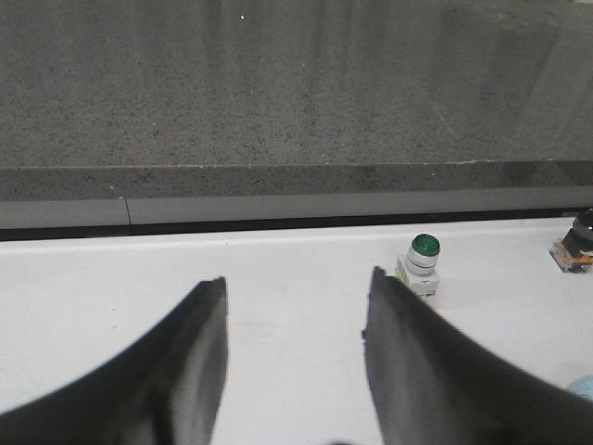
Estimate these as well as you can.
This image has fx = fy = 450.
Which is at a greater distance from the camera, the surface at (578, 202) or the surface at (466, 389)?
the surface at (578, 202)

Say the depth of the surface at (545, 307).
about 0.465 m

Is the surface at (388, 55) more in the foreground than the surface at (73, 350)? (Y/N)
N

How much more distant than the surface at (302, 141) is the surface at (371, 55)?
about 0.206 m

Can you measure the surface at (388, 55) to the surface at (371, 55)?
about 0.028 m

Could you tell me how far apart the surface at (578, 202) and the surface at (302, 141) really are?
about 0.362 m

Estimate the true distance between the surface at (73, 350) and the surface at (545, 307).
about 0.451 m

